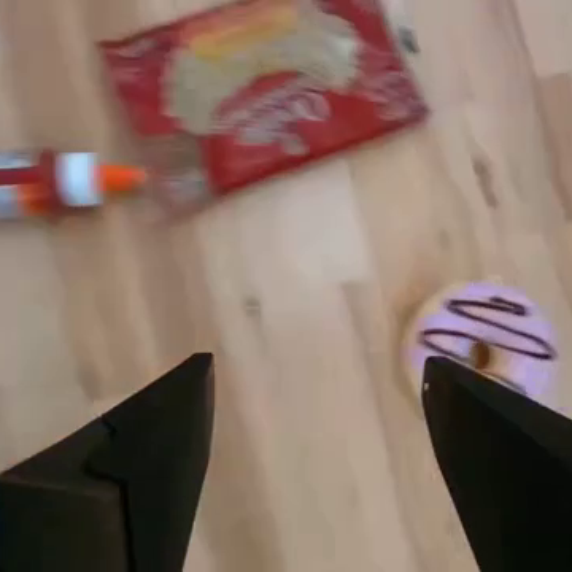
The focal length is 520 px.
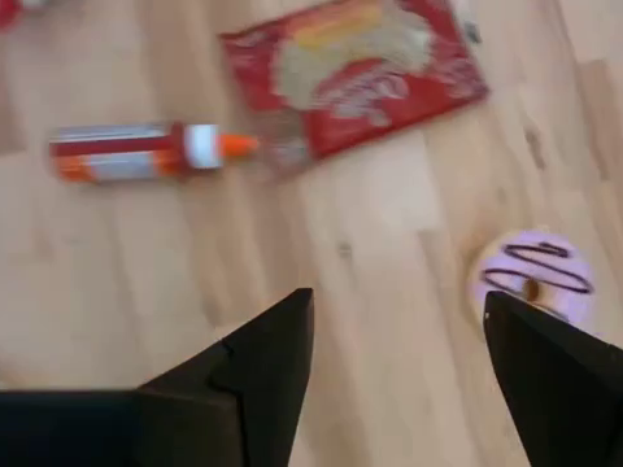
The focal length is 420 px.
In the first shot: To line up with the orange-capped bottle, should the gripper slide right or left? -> Left
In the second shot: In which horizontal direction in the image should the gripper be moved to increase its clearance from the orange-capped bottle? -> Right
